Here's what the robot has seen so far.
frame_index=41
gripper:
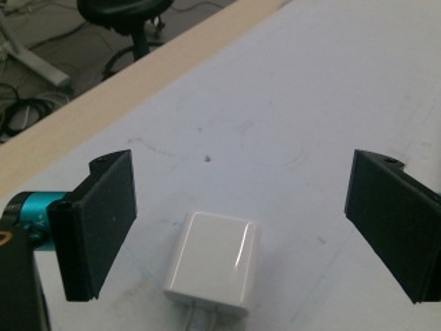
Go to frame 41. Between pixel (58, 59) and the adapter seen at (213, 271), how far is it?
around 1612 millimeters
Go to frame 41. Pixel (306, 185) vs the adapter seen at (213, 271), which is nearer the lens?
the adapter seen at (213, 271)
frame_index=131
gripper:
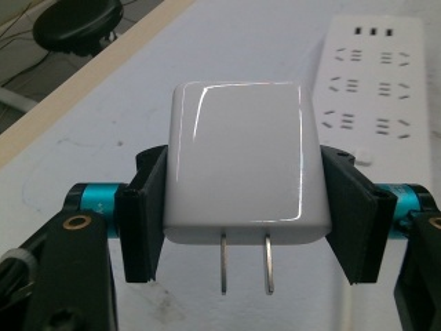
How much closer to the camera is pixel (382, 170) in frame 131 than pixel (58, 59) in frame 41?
1238 millimeters
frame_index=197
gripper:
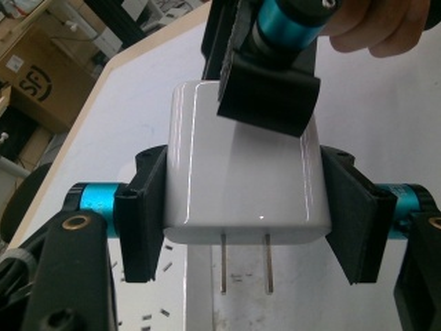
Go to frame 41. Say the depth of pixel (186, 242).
around 170 millimeters
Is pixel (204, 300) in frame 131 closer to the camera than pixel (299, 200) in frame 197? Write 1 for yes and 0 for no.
0
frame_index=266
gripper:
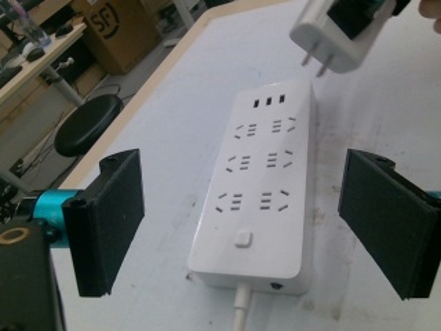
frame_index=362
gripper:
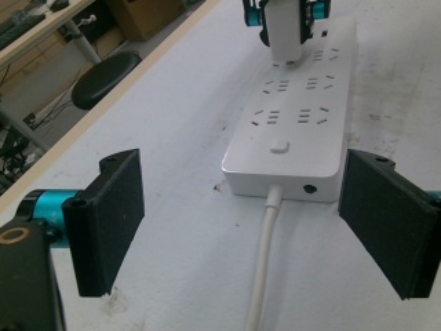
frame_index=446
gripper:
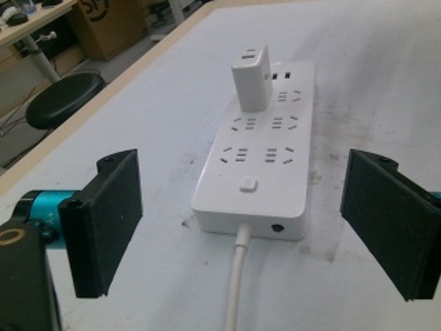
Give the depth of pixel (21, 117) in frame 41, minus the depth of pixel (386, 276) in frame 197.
1035 millimeters
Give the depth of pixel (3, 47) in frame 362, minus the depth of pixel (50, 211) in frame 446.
1086 millimeters
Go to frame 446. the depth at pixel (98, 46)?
around 2358 millimeters
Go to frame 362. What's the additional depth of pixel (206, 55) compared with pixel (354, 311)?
around 264 millimeters
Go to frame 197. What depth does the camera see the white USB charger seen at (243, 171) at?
around 93 millimeters
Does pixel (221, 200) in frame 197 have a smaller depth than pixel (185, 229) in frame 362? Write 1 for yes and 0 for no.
1
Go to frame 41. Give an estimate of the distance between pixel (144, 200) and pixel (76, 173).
around 63 millimeters
